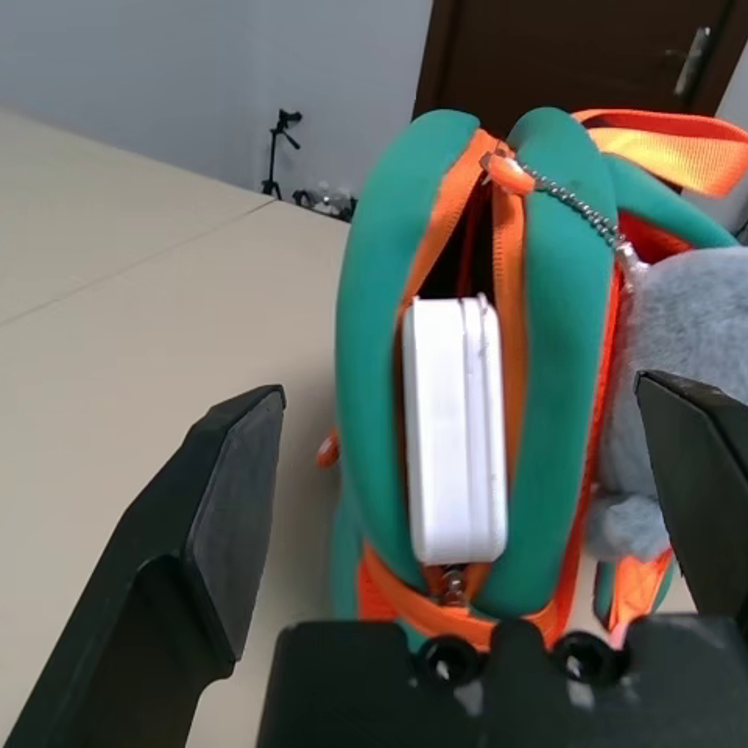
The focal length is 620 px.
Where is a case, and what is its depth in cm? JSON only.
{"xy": [455, 430], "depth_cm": 18.7}
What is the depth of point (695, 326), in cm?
17.4
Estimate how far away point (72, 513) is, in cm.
32.3
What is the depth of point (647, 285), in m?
0.189
